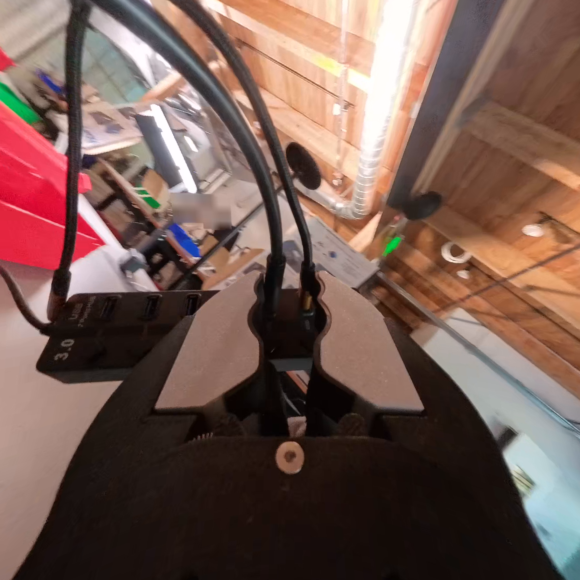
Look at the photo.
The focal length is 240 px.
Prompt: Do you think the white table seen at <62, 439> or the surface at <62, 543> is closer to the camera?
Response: The surface at <62, 543>

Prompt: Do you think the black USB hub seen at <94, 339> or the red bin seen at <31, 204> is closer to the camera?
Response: The black USB hub

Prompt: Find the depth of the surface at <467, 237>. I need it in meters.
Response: Roughly 2.959 meters

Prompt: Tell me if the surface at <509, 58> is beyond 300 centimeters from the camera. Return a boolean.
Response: False

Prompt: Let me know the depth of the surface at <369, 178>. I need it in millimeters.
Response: Roughly 2636 millimeters

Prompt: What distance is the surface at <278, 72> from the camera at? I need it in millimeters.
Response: Roughly 3658 millimeters

